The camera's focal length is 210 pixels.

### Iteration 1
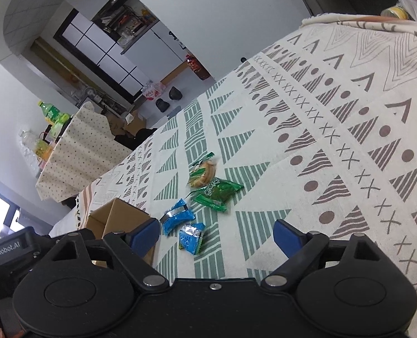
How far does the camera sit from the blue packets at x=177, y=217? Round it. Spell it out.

Thirty-three centimetres.

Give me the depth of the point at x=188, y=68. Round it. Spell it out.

Two hundred thirty-six centimetres.

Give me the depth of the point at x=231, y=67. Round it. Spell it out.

One hundred forty centimetres.


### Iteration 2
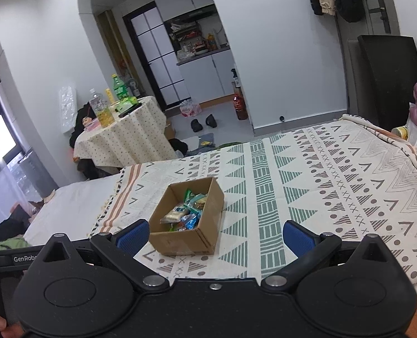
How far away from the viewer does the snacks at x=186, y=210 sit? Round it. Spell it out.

Fifty-six centimetres.

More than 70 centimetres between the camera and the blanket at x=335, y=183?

No.

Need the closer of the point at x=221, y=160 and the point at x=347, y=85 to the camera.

The point at x=221, y=160.

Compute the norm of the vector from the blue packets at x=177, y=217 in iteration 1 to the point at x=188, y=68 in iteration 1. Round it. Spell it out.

Two hundred forty-three centimetres.

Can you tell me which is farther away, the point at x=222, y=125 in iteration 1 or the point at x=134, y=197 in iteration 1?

The point at x=134, y=197 in iteration 1.

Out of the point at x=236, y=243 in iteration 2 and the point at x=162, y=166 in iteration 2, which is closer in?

The point at x=236, y=243 in iteration 2.

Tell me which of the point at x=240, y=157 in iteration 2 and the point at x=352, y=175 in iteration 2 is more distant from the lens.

The point at x=240, y=157 in iteration 2.

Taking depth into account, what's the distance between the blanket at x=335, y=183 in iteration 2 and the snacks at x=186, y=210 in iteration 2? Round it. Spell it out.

Forty-three centimetres.

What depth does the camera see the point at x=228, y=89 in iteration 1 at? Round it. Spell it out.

Forty-eight centimetres.

